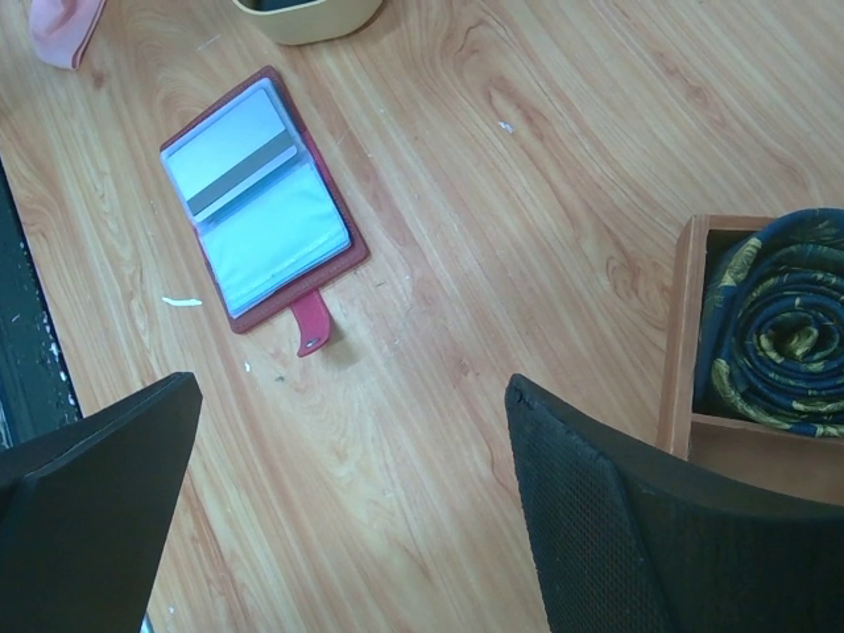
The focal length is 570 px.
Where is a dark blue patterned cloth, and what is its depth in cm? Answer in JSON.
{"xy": [818, 296], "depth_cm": 23.3}
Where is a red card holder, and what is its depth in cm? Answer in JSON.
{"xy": [297, 297], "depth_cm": 36.1}
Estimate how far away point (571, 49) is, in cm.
32.8
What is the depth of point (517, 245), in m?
0.322
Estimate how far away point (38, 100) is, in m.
0.475
